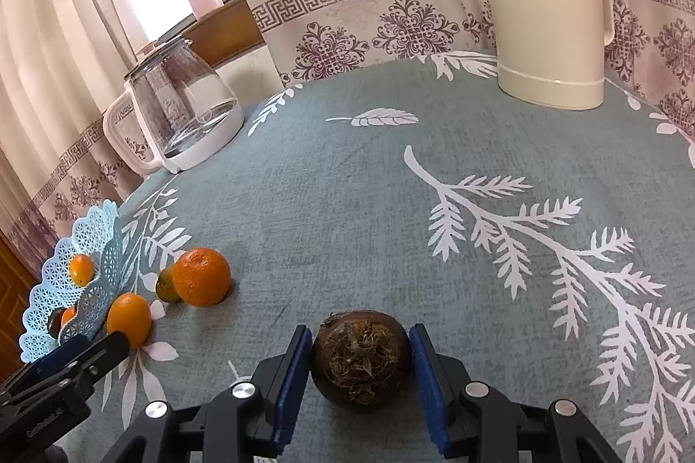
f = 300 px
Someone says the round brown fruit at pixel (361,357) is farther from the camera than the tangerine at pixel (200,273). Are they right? No
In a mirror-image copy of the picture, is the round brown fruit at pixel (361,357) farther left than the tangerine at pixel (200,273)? Yes
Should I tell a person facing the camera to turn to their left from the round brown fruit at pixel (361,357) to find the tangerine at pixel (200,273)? No
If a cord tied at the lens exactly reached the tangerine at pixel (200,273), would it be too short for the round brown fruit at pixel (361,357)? No
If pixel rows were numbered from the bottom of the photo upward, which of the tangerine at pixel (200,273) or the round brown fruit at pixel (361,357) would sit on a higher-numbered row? The tangerine
